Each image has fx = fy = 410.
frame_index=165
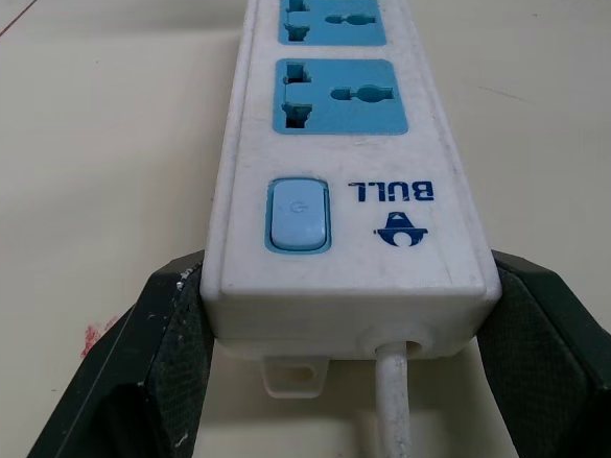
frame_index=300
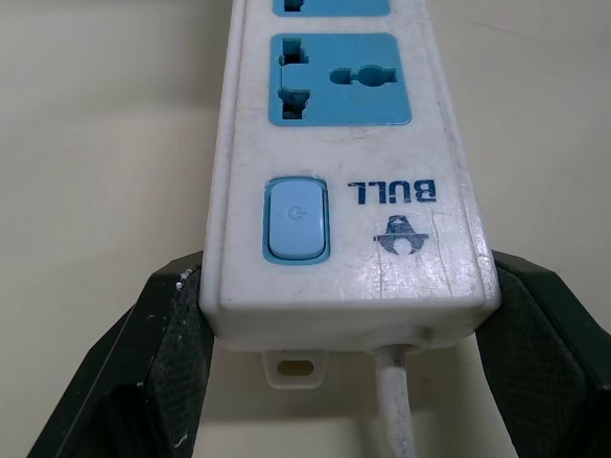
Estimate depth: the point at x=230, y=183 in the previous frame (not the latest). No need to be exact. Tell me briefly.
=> 91 mm, roughly.
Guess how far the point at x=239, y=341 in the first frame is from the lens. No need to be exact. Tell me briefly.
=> 85 mm from the camera.
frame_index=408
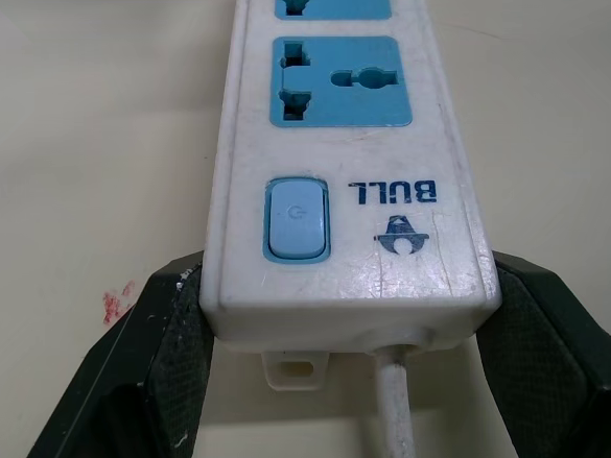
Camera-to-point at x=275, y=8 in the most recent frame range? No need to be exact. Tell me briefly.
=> 120 mm, roughly.
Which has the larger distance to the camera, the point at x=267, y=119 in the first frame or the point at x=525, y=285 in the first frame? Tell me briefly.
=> The point at x=267, y=119 in the first frame is farther.
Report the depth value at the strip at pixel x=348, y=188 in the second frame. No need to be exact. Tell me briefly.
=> I'd say 85 mm.
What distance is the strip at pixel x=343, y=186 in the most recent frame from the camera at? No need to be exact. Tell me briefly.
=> It's about 87 mm away.
